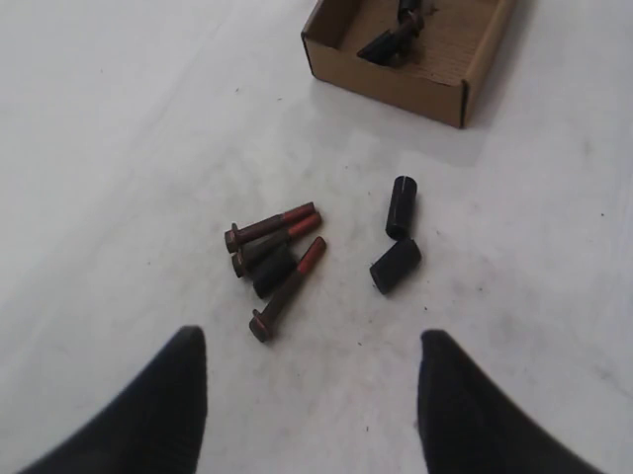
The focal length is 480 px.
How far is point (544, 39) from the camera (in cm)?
37.3
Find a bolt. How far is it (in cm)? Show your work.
Pixel: (262, 325)
Edge pixels: (255, 336), (311, 244)
Span in pixels = √((311 − 255)² + (336 − 244)²) = 108 px
True span ≈ 7.0 cm
Distance from the camera = focal length × true span ÷ span in pixels = 480 × 7.0 ÷ 108 = 31.1 cm
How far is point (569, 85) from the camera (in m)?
0.35
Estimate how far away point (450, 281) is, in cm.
30.2
